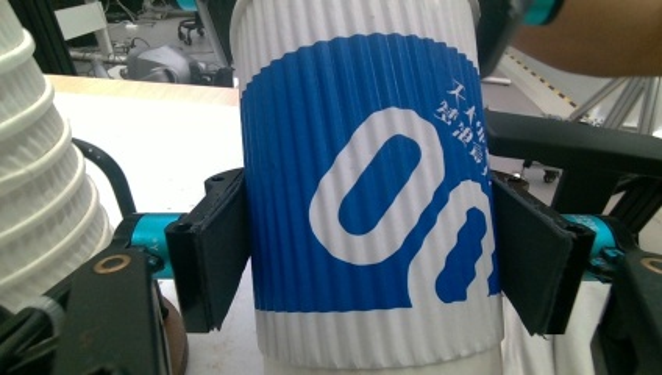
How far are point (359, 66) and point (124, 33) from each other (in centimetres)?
332.1

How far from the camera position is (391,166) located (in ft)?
0.238

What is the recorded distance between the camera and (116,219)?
286 millimetres

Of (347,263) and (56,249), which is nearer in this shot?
(347,263)

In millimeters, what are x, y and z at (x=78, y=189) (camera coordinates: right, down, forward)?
(-92, 1, 122)

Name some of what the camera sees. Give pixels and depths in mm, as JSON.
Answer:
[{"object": "blue cup", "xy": [367, 194], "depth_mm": 72}]

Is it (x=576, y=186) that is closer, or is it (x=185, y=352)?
(x=185, y=352)

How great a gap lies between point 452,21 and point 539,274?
6.1 centimetres

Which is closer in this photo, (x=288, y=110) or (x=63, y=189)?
(x=288, y=110)

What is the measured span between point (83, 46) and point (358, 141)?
9.832ft

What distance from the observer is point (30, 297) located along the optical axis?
10.8cm

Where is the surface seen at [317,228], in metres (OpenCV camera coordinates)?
(-0.003, 0.009, 0.073)

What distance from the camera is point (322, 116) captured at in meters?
0.075

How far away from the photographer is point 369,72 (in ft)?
0.245

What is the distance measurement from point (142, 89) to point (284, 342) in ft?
1.805

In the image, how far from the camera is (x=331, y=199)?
0.072 meters

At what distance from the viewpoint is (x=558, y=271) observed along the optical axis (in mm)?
67

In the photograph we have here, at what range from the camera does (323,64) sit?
0.076 meters
